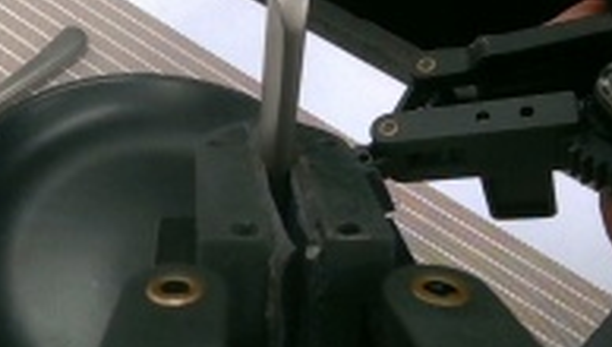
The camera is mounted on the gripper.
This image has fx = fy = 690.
- Say which is nearer to the lens: the surface at <563, 143> or the surface at <493, 23>.
- The surface at <563, 143>.
- what depth is the surface at <389, 14> at
- Approximately 56 in.
- camera to the surface at <553, 42> distance pls
- Approximately 7 in.
